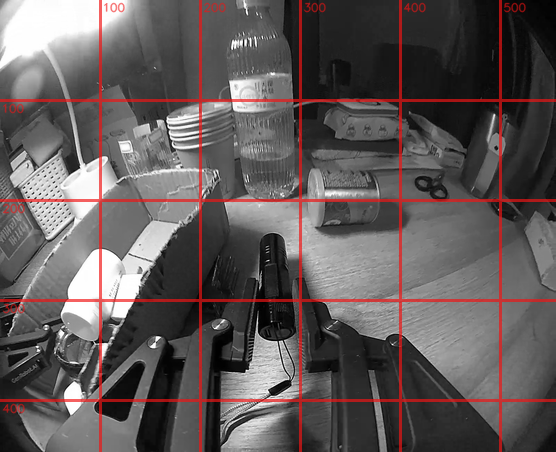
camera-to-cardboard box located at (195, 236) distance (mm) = 140
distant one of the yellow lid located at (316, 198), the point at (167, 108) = point at (167, 108)
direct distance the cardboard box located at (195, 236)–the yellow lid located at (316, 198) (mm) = 108
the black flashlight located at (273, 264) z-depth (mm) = 131
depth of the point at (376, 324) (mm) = 137
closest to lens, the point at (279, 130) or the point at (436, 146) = point at (279, 130)
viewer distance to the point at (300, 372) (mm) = 118
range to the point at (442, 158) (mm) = 304
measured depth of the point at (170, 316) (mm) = 117
